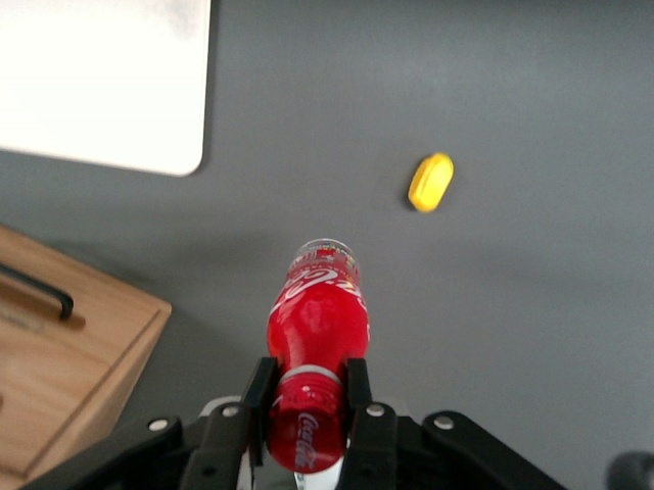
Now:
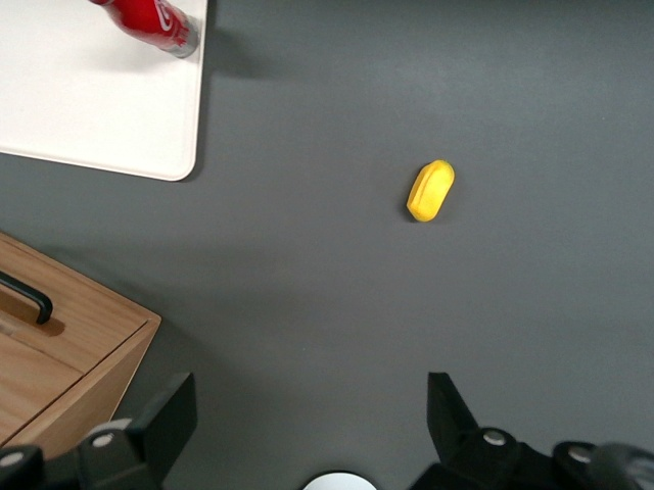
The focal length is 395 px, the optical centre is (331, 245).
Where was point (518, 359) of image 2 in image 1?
[505, 334]
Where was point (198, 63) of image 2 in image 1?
[204, 58]
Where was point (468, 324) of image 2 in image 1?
[461, 303]
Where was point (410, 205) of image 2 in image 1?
[412, 196]
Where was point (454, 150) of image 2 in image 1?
[453, 144]
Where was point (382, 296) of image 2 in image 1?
[383, 280]
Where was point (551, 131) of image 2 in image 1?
[542, 125]
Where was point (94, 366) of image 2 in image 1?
[119, 358]
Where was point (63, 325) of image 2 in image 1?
[84, 319]
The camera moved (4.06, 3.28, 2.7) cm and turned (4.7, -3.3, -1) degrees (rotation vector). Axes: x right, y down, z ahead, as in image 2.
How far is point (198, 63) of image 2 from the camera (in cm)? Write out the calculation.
Same point in image 1: (204, 58)
Lens distortion: small
Without the rotation = (204, 58) rotated by (-4.7, 3.3, 1) degrees = (235, 97)
Shift in x = 235 - 198 = 37 px
Pixels from centre = 235 - 331 = -96 px
Depth = (focal length * move right - pixels from centre * move ahead) / shift = (395 * 4.06 - (-96) * 2.7) / 37 = (1603.7 - (-259.2)) / 37 = 1862.9 / 37 = 50.3 cm
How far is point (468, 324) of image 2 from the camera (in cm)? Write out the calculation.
Same point in image 1: (461, 303)
Lens distortion: small
Without the rotation = (461, 303) rotated by (-4.7, 3.3, 1) degrees = (488, 341)
Shift in x = 488 - 468 = 20 px
Pixels from centre = 488 - 331 = 157 px
Depth = (focal length * move right - pixels from centre * move ahead) / shift = (395 * 4.06 - 157 * 2.7) / 20 = (1603.7 - 423.9) / 20 = 1179.8 / 20 = 59.0 cm
